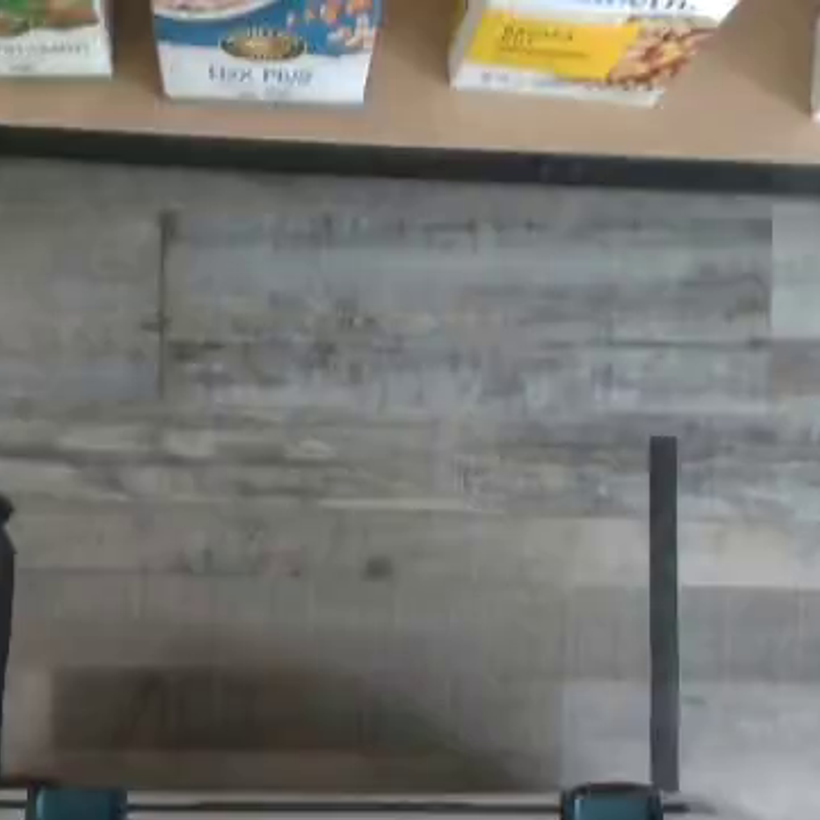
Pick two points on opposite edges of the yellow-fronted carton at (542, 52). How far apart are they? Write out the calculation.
True span ≈ 14.0 cm
Endpoints: (453, 52), (696, 52)
Span in the image = 696 - 453 = 243 px
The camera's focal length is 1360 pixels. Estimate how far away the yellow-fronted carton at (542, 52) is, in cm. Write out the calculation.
Depth = focal length × true span / span in the image = 1360 × 14.0 / 243 = 78.4 cm
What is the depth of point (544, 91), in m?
0.86
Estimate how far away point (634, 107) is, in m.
0.87
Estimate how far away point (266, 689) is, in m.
0.94
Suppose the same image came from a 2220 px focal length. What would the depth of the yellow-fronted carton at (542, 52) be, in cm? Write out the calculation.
Depth = focal length × true span / span in the image = 2220 × 14.0 / 243 = 127.9 cm
